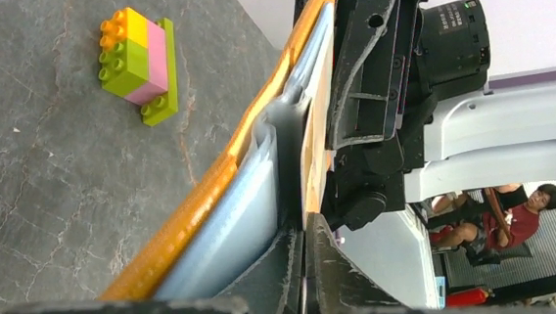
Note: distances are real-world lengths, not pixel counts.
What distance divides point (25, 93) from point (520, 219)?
12.399 feet

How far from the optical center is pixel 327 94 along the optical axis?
0.564ft

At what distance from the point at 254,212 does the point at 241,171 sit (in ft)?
0.034

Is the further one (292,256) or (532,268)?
(532,268)

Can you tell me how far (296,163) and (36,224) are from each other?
0.675 ft

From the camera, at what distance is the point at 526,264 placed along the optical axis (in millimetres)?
3724

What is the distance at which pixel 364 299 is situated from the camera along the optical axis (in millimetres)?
73

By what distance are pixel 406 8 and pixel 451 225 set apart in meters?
3.592

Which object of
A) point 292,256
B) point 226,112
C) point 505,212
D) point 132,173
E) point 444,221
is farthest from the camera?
point 444,221

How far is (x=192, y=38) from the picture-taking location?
0.472 meters

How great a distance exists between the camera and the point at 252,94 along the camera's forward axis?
1.757 feet

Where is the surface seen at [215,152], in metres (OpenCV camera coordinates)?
(-0.061, -0.005, 0.428)

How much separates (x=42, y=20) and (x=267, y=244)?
0.948 ft

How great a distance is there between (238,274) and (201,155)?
31.7cm

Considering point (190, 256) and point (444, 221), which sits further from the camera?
point (444, 221)

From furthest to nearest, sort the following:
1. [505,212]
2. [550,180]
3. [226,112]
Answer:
1. [505,212]
2. [226,112]
3. [550,180]

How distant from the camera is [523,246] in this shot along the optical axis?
3.735 m

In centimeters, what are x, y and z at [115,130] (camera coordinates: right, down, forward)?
(-12.3, -2.0, 33.4)

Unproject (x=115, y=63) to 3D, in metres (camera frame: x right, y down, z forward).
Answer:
(-0.121, -0.071, 0.330)

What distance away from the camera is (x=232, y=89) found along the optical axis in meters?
0.501

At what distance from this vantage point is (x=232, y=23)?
564 millimetres

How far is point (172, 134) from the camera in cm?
38.6

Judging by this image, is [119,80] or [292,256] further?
[119,80]
